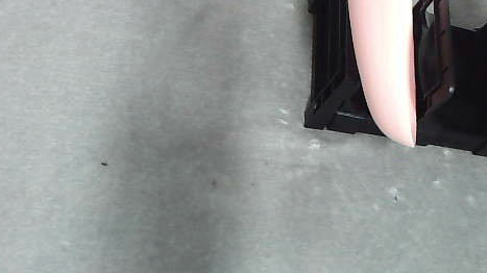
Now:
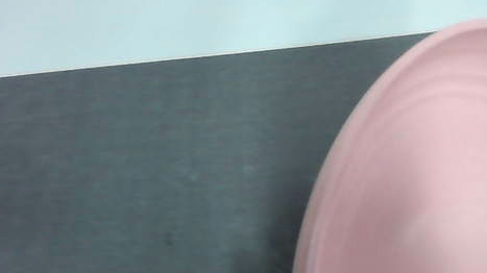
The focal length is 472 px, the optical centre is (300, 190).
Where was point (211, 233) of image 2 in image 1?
out of view
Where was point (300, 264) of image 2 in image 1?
moved
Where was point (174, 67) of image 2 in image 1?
out of view
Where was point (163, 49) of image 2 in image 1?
out of view
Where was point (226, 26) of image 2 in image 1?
out of view
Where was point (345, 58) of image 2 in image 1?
out of view
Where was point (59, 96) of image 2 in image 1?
out of view
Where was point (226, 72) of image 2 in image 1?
out of view
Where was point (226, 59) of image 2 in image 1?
out of view
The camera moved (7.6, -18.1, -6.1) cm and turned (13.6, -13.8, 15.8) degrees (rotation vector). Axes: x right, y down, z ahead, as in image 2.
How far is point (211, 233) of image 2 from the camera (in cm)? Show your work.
Same point in image 1: out of view, so can't triangulate
Depth by eye ≈ 52.3 cm
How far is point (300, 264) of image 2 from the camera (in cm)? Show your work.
Same point in image 1: it moved, so can't triangulate
Depth by eye ≈ 11.3 cm
